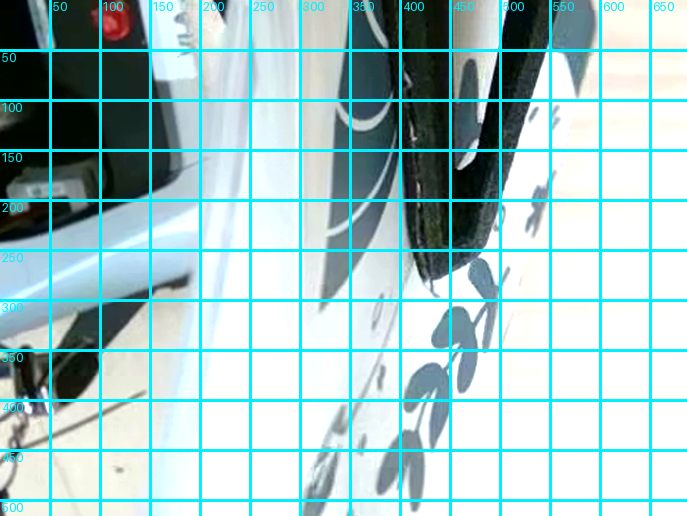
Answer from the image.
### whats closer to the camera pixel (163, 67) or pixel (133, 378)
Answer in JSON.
{"answer": "pixel (163, 67)"}

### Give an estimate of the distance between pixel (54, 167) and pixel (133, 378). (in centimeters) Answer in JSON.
{"answer_cm": 36.8}

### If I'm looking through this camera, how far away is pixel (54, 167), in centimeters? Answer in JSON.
{"answer_cm": 86.2}

